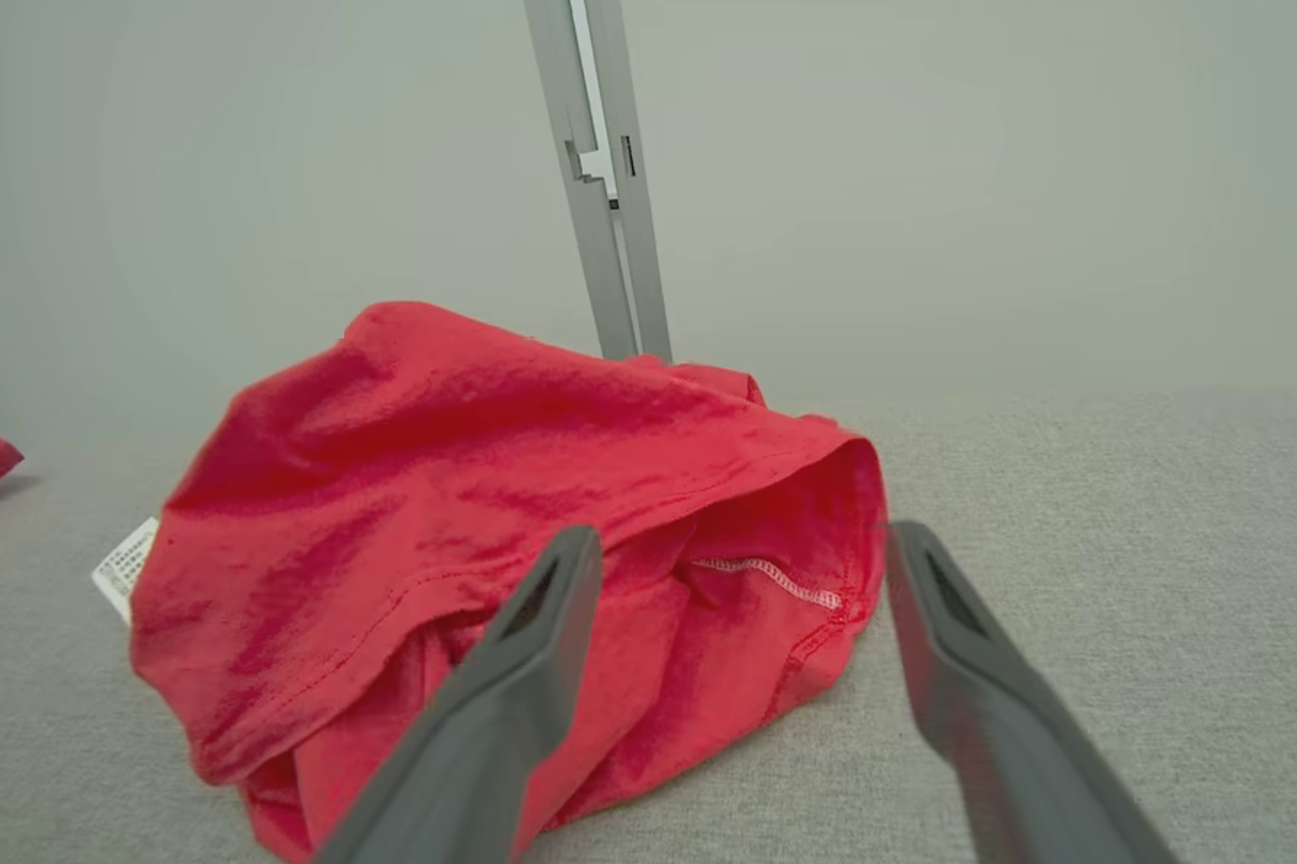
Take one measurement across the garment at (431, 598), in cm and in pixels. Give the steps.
Physical size ~ 21.7 cm
Opposite edges: (155, 538), (827, 686)
Size in the image = sqrt((827 - 155)**2 + (686 - 538)**2) = 688 px
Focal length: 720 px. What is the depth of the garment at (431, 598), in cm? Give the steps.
Distance = focal length * physical size / size in the image = 720 * 21.7 / 688 = 22.7 cm
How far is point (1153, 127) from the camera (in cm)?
59.3
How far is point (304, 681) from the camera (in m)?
0.218
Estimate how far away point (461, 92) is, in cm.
64.7
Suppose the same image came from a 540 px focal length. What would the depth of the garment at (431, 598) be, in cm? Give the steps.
Distance = focal length * physical size / size in the image = 540 * 21.7 / 688 = 17.0 cm
